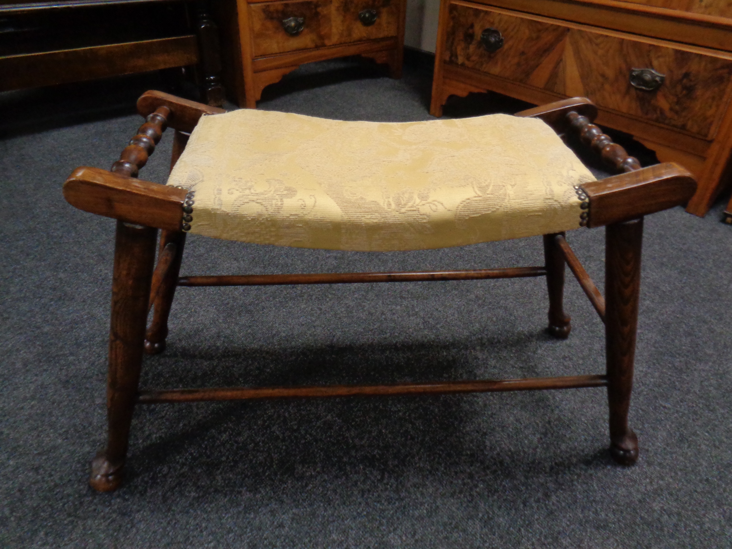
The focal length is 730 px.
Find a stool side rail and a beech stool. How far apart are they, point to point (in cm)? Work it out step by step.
Stool side rail: pixel (371, 389), depth: about 75.2 cm
Beech stool: pixel (366, 214), depth: about 63.7 cm
Gap across the image: about 17.2 cm
Depth gap = 75.2 - 63.7 = 11.5 cm
Straight-line distance = sqrt(gap across the image^2 + depth gap^2) = sqrt(17.2^2 + 11.5^2) = 20.7 cm
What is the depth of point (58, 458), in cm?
79.3
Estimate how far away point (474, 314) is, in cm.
103.2
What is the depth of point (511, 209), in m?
0.645
